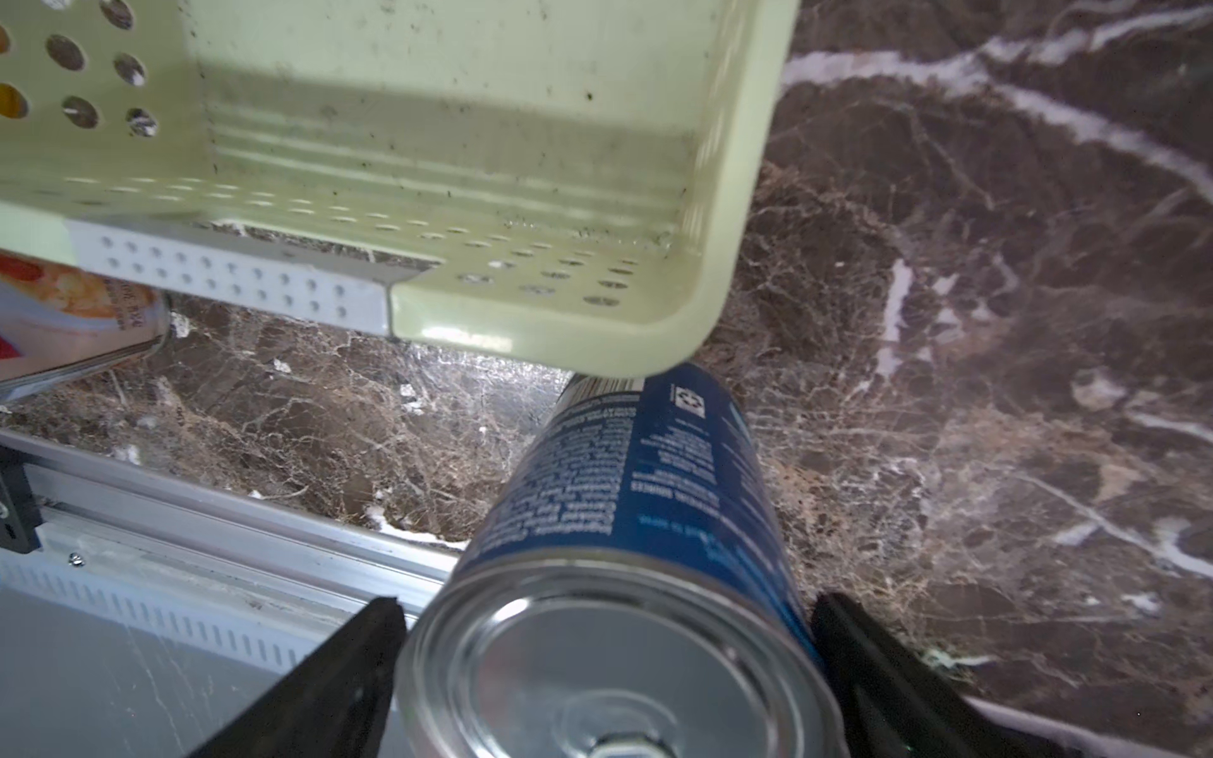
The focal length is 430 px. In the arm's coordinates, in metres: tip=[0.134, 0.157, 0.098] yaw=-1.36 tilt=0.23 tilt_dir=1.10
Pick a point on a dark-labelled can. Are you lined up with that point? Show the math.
Dark-labelled can: pixel (608, 635)
Going straight down, the gripper lands at: (604, 622)
Gap right in the picture ≈ 0.004 m
Gap up in the picture ≈ 0.015 m (as if seen from straight overhead; perspective puts the point's pixel below the landing spot)
Picture right, in the arm's axes = (cos(yaw), sin(yaw)) = (cos(-1.36), sin(-1.36)) = (0.209, -0.978)
Picture up, in the arm's axes = (-sin(yaw), cos(yaw)) = (0.978, 0.209)
Move = gap right · picture right + gap up · picture up = 0.004 · (0.209, -0.978) + 0.015 · (0.978, 0.209) = (0.016, -0.001) m
Target = tip + move = (0.134, 0.157) + (0.016, -0.001) = (0.150, 0.156) m
Distance to move = √(0.016² + (-0.001)²) = 0.016 m
Lined up (within 0.02 m)? 0.016 < 0.02, so yes
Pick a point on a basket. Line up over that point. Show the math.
Basket: pixel (524, 146)
Going straight down, the gripper lands at: (604, 622)
Gap right in the picture ≈ -0.045 m
Gap up in the picture ≈ 0.105 m
Picture right, in the arm's axes = (cos(yaw), sin(yaw)) = (cos(-1.36), sin(-1.36)) = (0.209, -0.978)
Picture up, in the arm's axes = (-sin(yaw), cos(yaw)) = (0.978, 0.209)
Move = gap right · picture right + gap up · picture up = -0.045 · (0.209, -0.978) + 0.105 · (0.978, 0.209) = (0.093, 0.066) m
Target = tip + move = (0.134, 0.157) + (0.093, 0.066) = (0.227, 0.223) m
Distance to move = √(0.093² + 0.066²) = 0.114 m
Already lined up (within 0.02 m)? 0.114 ≥ 0.02, so no
